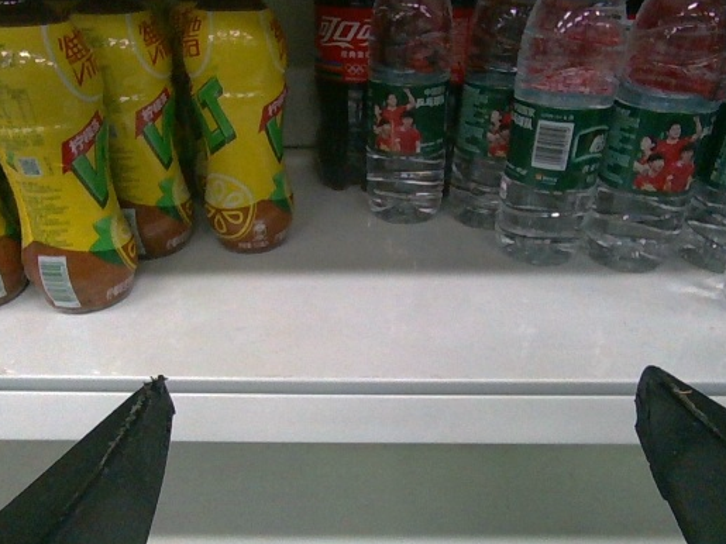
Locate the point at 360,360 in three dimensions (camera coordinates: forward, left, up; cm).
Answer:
(32.0, 0.2, -5.0)

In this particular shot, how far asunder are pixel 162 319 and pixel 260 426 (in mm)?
100

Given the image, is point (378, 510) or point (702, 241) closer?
point (702, 241)

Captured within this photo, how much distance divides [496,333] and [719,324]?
0.14m

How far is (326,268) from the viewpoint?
0.41m

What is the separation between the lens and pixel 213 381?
0.30 metres

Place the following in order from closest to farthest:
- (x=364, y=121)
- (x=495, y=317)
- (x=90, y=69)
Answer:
(x=90, y=69), (x=495, y=317), (x=364, y=121)

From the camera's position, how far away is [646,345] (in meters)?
0.33

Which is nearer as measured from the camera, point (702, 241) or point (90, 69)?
point (90, 69)

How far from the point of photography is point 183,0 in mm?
357

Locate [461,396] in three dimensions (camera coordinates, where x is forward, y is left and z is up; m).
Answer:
(0.301, -0.052, -0.067)

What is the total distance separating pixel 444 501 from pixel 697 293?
290 millimetres

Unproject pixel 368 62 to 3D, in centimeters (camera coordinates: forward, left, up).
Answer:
(42.7, -0.4, 15.8)

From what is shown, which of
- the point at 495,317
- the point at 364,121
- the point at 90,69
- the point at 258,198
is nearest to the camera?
the point at 90,69

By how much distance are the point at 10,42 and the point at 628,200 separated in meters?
0.37

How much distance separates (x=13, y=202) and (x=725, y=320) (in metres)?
0.45

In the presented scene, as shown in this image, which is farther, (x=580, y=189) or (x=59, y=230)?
(x=580, y=189)

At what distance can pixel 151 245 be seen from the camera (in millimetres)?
405

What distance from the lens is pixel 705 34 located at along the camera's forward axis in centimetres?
32.9

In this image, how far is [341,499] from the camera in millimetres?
529

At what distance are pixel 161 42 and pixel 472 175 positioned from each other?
0.798 ft

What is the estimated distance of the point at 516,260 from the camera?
42.0 centimetres

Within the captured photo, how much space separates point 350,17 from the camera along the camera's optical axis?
0.44 metres
